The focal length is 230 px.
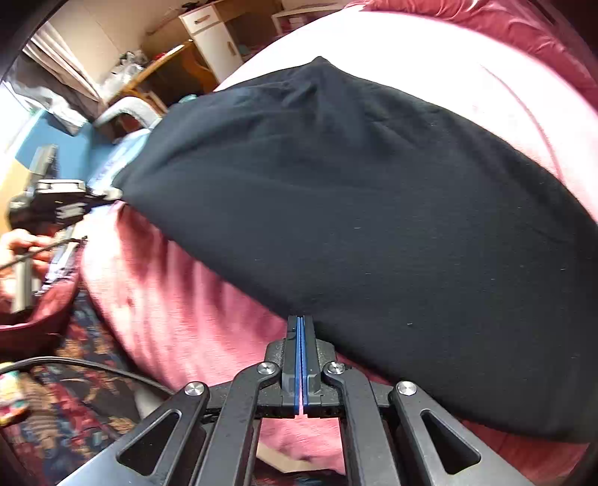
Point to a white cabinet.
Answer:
(212, 29)

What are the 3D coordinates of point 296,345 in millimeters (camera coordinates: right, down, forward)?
(0, 38, 98)

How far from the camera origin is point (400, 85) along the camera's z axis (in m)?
0.189

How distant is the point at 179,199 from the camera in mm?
217

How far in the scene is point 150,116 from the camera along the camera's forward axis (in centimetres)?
65.4

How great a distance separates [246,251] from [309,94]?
0.197 metres

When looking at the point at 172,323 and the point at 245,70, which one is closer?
the point at 172,323

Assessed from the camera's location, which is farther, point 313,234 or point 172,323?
point 172,323

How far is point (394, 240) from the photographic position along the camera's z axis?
0.465 feet

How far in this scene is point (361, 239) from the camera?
14.9 cm

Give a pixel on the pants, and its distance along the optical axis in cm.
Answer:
[355, 194], 16.5 cm

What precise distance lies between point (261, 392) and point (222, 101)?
13.70 inches

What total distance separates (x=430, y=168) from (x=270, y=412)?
0.189 m

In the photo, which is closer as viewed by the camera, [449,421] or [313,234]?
[449,421]

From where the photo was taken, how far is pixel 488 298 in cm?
11.0

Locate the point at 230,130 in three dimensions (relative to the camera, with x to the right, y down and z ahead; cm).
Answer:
(-7.8, -15.3, 23.0)

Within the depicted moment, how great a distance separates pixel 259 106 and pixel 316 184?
15.1cm

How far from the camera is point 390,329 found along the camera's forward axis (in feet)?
0.416

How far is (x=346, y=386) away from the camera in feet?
0.225
